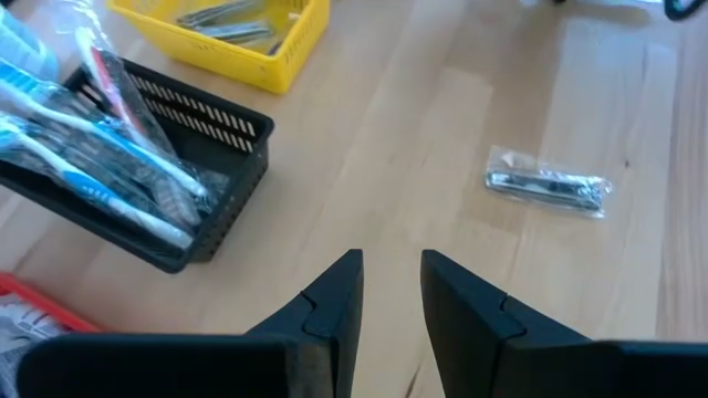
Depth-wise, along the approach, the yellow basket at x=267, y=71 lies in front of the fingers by 18.9 centimeters.
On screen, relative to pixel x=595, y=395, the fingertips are higher.
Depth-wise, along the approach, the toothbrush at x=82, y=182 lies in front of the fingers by 12.0 centimeters.
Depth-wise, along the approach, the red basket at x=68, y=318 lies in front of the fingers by 8.0 centimeters.
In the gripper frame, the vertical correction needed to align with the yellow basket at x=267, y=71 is 5.7 centimeters up.
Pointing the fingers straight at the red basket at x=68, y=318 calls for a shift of 18.6 centimeters left and 8.4 centimeters down.
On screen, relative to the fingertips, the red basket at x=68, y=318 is lower.
